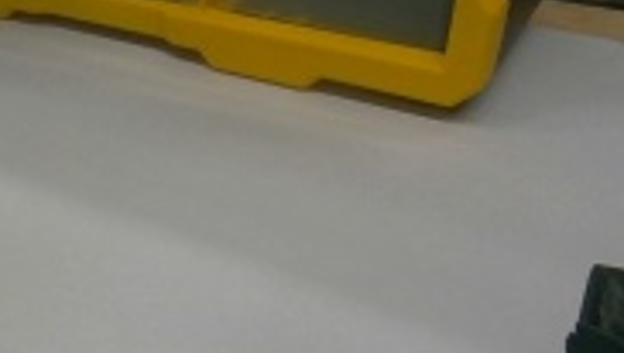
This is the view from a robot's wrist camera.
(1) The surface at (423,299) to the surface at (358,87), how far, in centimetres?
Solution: 14.3 centimetres
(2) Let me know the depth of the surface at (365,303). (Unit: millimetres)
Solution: 240 millimetres
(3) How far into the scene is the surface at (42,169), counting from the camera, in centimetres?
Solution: 29.3 centimetres
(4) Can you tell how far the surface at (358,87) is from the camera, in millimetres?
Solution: 360 millimetres
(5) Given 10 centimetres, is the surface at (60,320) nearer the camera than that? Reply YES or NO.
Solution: NO
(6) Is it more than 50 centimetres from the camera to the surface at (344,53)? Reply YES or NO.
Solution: NO
